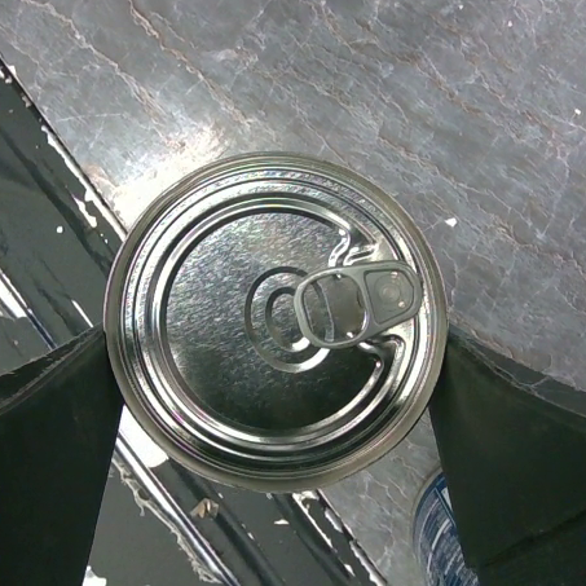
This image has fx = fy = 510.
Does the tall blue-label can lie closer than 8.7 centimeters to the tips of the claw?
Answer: No.
